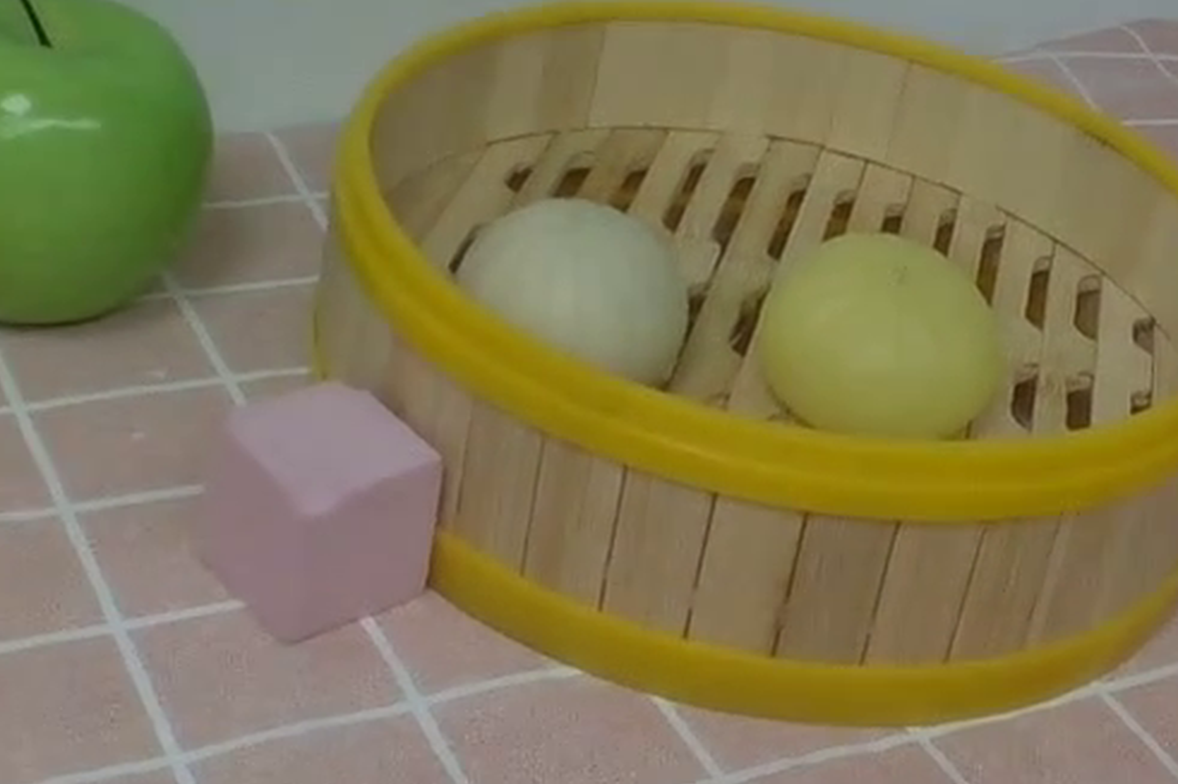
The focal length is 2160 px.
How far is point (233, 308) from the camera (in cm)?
53.2
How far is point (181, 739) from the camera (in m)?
0.398
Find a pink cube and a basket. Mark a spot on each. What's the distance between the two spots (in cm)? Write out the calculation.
Pink cube: at (322, 499), depth ≈ 41.7 cm
Basket: at (780, 571), depth ≈ 42.1 cm
Offset across the image ≈ 9.0 cm
Depth offset = 42.1 − 41.7 = 0.4 cm
Straight-line distance = √(offset across the image² + depth offset²) = √(9.0² + 0.4²) = 9.0 cm
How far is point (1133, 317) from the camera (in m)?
0.555
